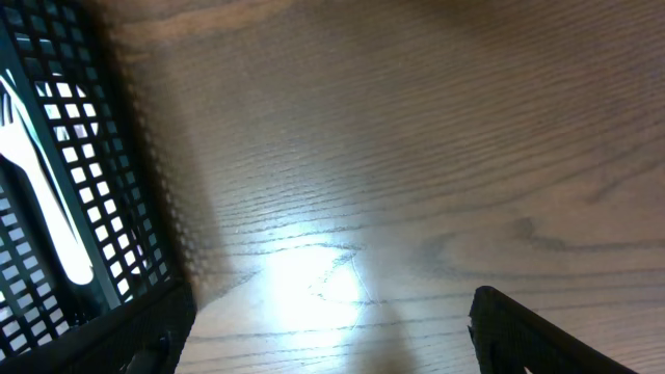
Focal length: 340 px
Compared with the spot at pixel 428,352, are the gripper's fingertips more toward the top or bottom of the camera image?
The gripper's fingertips are nearer the top of the camera image than the spot at pixel 428,352.
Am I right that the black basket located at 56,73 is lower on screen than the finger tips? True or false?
False.
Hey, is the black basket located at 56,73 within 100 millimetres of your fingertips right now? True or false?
false
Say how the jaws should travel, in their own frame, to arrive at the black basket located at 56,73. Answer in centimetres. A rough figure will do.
The TCP reaches the black basket located at 56,73 after a tool-frame translation of 16 centimetres left, 5 centimetres up and 13 centimetres forward.
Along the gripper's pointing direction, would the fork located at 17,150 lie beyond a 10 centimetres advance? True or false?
true
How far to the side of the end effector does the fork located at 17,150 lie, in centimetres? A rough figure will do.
The lateral offset of the fork located at 17,150 from the gripper fingertips is 24 centimetres left.
